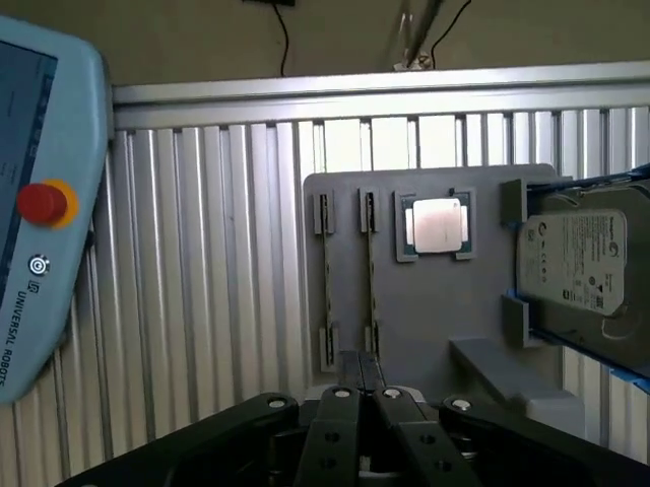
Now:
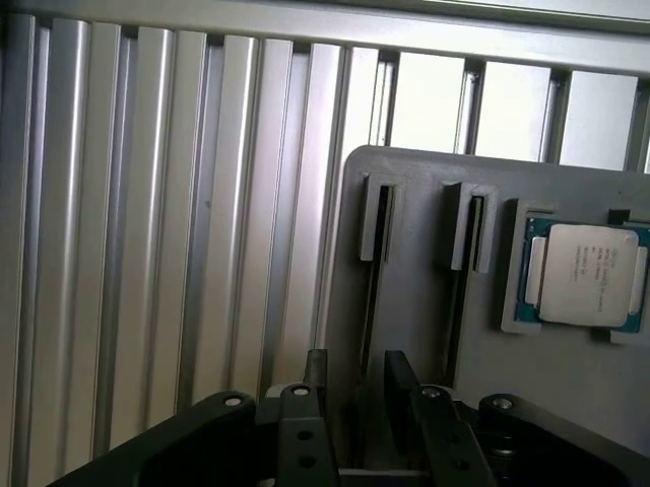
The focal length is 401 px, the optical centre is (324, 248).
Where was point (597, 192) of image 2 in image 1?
[440, 179]
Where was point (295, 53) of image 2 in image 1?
[268, 129]
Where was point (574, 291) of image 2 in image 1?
[431, 234]
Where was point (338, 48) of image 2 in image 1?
[290, 123]
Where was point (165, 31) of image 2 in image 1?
[196, 129]
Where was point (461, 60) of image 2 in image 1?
[357, 119]
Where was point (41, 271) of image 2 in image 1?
[145, 269]
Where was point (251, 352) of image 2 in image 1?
[268, 297]
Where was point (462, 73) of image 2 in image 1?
[359, 126]
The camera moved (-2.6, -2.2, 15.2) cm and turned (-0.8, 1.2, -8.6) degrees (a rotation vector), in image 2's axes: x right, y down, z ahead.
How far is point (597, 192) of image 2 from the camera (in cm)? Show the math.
Match in image 1: (440, 179)
Lens distortion: small
Without the rotation = (440, 179) rotated by (0.8, -1.2, 8.6) degrees = (441, 191)
Parallax in x = 441 - 597 = -156 px
Pixels from centre = 441 - 324 = 117 px
Depth = (focal length · move right - pixels from centre · move ahead) / parallax = (401 · (-2.6) - 117 · 15.2) / (-156) = (-1042.6 - 1778.4) / (-156) = -2821 / (-156) = 18.1 cm
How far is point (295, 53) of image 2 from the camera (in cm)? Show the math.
Match in image 1: (268, 129)
Lens distortion: small
Without the rotation = (268, 129) rotated by (0.8, -1.2, 8.6) degrees = (278, 115)
Parallax in y = 115 - 53 = 62 px
Pixels from centre = 115 - 248 = -133 px
Depth = (focal length · move down - pixels from centre · move ahead) / parallax = (401 · (-2.2) - (-133) · 15.2) / 62 = (-882.2 - (-2021.6)) / 62 = 1139.4 / 62 = 18.4 cm
